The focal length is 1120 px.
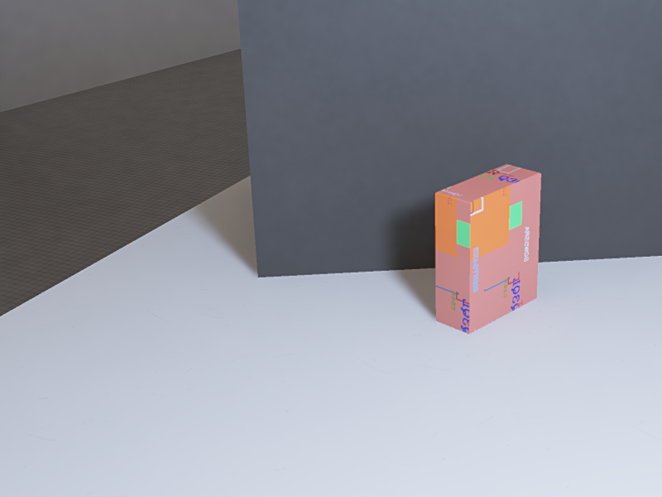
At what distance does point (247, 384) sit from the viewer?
657 millimetres

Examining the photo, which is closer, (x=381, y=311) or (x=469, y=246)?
(x=469, y=246)

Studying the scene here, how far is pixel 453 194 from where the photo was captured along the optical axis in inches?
26.84

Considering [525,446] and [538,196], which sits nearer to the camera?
[525,446]

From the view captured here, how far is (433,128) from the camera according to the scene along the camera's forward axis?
757 mm

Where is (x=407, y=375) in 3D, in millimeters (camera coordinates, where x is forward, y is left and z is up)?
(659, -45, -75)

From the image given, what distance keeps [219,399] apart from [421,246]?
214 millimetres

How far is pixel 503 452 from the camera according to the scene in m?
0.58

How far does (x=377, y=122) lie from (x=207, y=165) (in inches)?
87.91

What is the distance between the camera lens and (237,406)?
63.5 cm

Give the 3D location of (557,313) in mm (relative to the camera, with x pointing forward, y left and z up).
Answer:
(725, -146, -42)

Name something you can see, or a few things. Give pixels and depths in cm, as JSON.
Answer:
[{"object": "box", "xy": [486, 247], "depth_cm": 69.1}]

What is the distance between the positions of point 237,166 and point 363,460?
239.3 centimetres

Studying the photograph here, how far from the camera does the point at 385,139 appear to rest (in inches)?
29.86

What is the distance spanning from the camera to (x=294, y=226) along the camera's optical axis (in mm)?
781

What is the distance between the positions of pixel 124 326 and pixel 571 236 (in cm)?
31.6

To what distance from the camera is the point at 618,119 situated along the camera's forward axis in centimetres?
75.9

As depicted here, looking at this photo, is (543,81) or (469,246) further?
(543,81)
